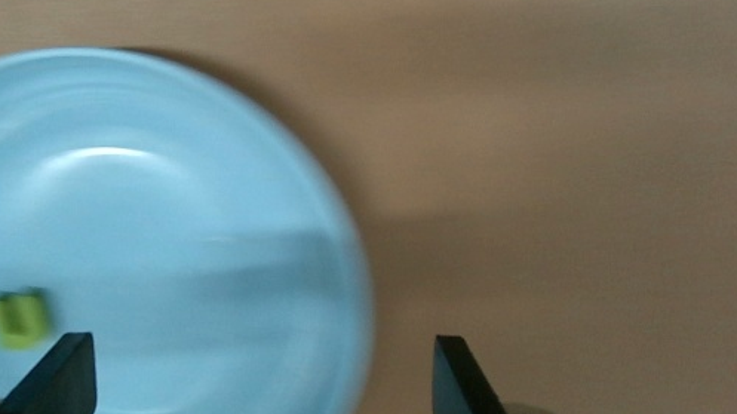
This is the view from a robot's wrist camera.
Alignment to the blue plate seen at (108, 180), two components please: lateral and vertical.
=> Left 0.065 m and up 0.045 m
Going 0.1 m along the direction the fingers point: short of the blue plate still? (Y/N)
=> N
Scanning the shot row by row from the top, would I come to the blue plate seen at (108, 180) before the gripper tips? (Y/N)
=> Y
